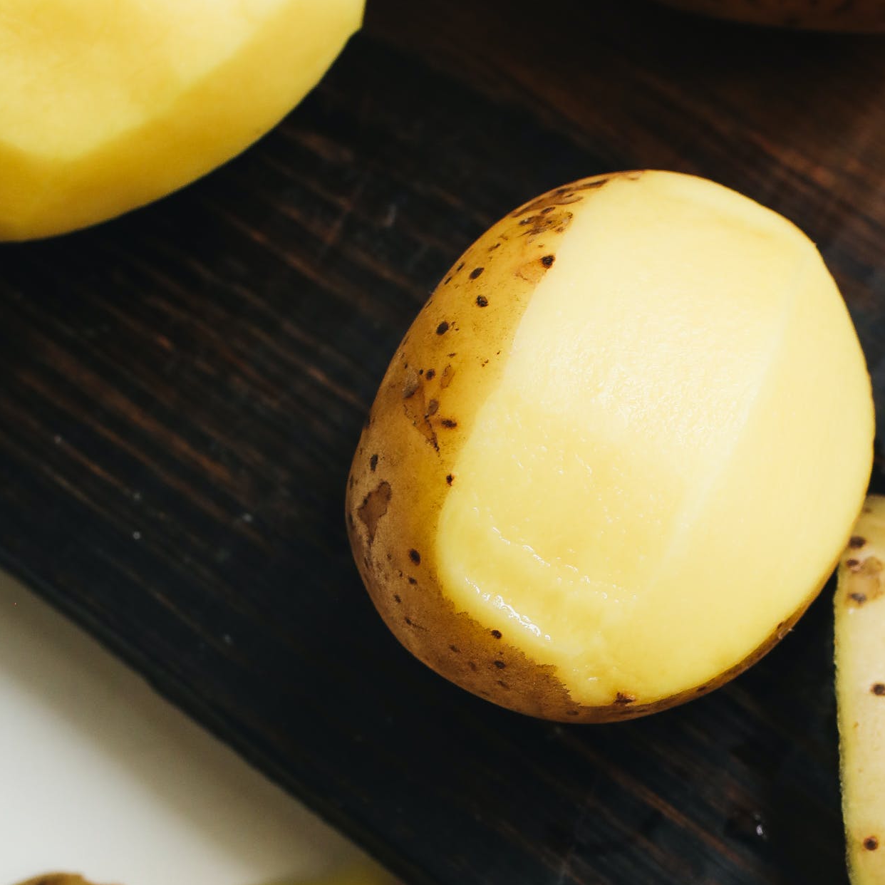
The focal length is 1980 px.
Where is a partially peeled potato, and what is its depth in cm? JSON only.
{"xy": [614, 449], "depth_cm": 26.2}
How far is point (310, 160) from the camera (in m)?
0.332
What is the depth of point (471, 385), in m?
0.262
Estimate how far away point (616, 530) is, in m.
0.263
